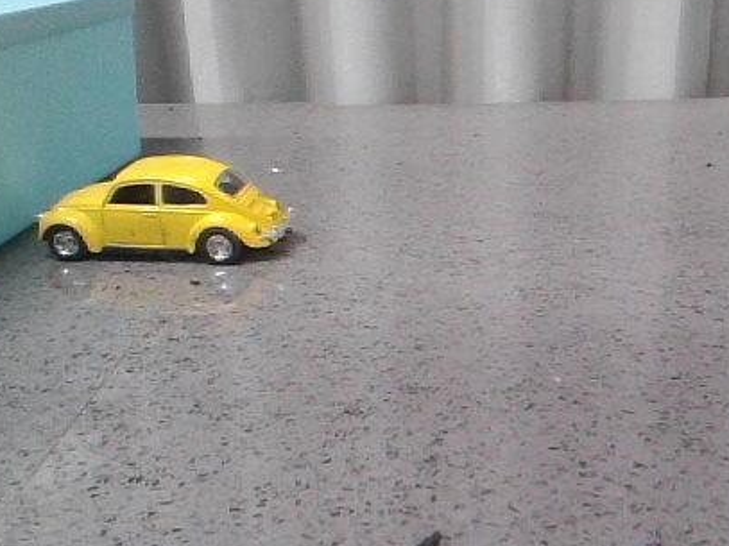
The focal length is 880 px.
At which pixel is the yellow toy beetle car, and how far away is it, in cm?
(201, 204), 37.9 cm
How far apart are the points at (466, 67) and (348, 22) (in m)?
0.120
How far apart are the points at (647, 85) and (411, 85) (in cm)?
20.1
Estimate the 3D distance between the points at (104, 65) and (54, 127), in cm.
7.1
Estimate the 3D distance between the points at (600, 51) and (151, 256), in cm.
49.1
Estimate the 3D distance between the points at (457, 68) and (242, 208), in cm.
45.2
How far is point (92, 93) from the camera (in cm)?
49.0
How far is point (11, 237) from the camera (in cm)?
41.1
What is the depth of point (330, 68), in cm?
73.7
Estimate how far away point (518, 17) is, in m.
0.695
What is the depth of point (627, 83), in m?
0.728
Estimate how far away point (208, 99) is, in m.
0.725
